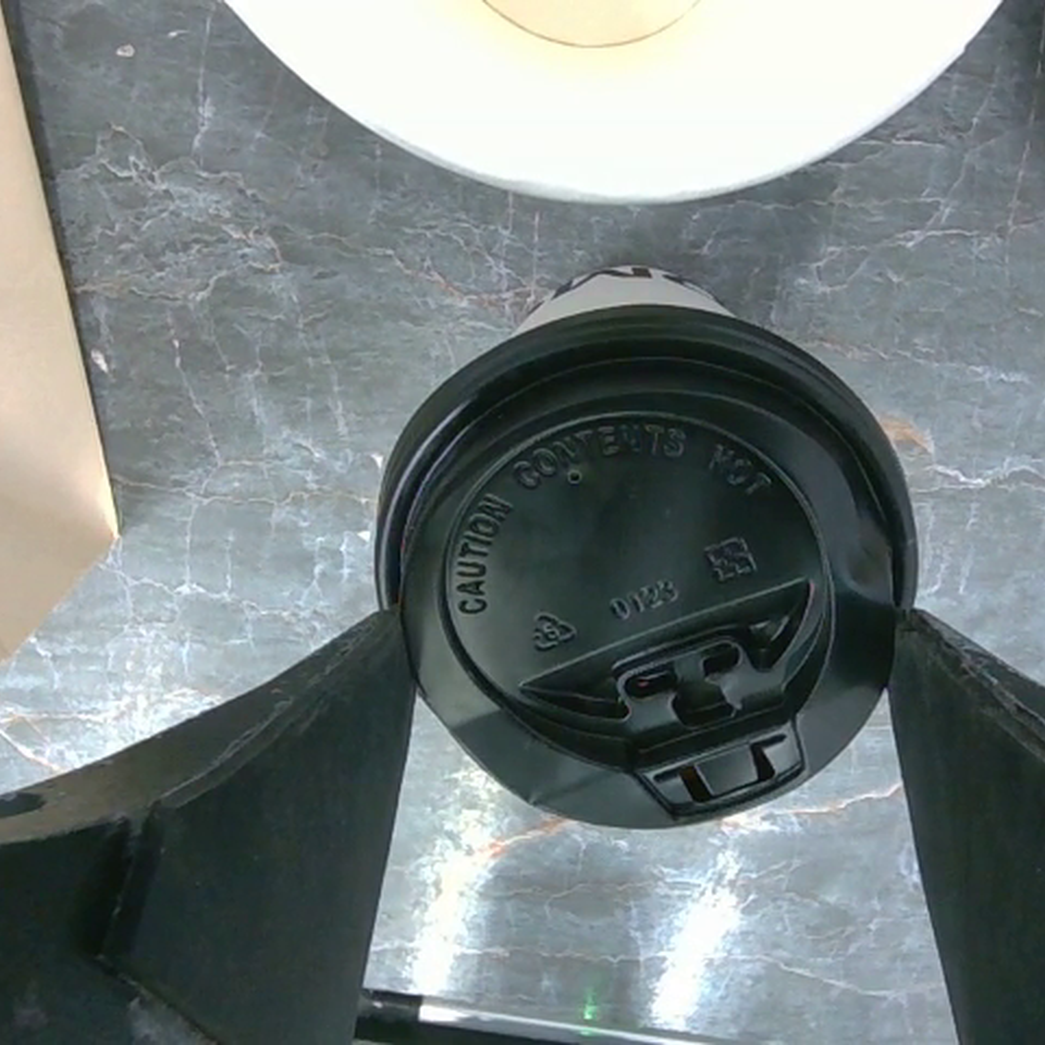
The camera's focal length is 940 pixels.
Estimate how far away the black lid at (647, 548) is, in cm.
15.5
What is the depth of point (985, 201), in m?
0.237
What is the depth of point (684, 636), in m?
0.147
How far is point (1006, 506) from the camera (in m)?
0.279
